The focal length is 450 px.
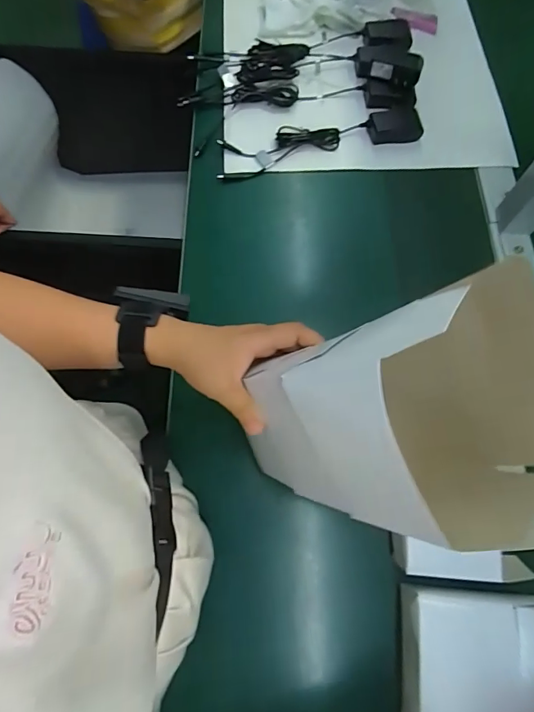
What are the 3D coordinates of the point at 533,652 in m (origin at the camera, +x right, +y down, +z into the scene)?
(0.220, 0.239, 0.395)

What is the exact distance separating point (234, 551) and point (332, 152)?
0.535 meters

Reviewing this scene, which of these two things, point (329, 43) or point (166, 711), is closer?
point (166, 711)

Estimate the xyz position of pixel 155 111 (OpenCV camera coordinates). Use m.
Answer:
(-0.228, -0.504, 0.862)

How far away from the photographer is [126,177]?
3.500 ft

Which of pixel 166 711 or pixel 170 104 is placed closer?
pixel 166 711

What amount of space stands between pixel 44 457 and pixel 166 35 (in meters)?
0.920

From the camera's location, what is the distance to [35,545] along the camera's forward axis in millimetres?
198

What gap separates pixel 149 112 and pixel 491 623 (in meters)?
0.964

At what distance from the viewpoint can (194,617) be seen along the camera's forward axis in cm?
36.3

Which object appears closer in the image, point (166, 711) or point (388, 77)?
point (166, 711)

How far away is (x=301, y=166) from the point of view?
1.962 feet

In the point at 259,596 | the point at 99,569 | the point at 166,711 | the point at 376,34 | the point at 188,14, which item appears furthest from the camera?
the point at 188,14

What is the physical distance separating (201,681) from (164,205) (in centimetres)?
96.1

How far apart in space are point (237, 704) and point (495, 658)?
10.13 inches

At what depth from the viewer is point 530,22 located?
116.2 cm

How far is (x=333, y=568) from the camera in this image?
553mm

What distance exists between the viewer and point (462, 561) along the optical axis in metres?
0.413

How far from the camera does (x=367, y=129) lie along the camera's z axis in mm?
595

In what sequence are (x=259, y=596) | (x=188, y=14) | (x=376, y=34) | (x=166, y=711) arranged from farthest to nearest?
(x=188, y=14) > (x=376, y=34) > (x=259, y=596) > (x=166, y=711)

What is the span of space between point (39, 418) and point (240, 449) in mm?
389

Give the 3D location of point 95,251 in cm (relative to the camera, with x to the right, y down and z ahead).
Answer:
(-25.9, -16.2, 66.7)

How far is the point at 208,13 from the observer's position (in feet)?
2.833
